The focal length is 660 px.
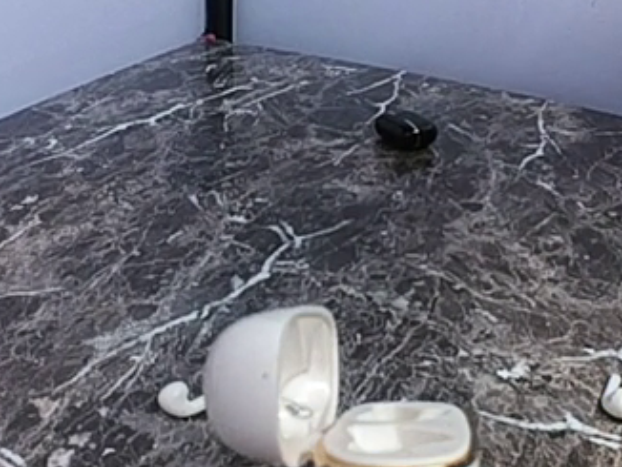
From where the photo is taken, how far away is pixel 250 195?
47.8 centimetres

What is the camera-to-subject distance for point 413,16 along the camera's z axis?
79.4 centimetres

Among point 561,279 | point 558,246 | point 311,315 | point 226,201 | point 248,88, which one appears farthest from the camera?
point 248,88

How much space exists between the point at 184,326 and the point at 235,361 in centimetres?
27.1

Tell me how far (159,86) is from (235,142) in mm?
180

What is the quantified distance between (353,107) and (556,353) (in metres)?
0.377

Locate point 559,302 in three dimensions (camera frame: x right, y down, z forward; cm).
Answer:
(14.6, 4.2, 36.6)

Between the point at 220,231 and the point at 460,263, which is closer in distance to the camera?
the point at 460,263

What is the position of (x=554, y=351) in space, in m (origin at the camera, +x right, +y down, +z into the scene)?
(0.128, 0.065, 0.329)

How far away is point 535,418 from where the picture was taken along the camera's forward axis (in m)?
0.290

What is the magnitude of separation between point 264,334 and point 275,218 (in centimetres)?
36.4

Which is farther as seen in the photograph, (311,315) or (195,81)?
(195,81)

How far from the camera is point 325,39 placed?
0.872 metres

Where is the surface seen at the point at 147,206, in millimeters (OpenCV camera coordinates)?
(-117, -18, 462)

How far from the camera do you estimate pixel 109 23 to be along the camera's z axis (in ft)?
2.452

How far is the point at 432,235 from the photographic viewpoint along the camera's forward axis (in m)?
0.434

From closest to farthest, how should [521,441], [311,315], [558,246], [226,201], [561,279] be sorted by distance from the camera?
[311,315]
[521,441]
[561,279]
[558,246]
[226,201]

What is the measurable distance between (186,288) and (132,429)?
11.1cm

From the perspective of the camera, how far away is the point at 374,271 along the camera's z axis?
397 millimetres

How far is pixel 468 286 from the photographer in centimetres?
38.2

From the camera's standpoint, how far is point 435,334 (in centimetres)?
34.4

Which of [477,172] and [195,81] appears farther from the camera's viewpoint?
[195,81]

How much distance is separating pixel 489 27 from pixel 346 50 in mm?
204
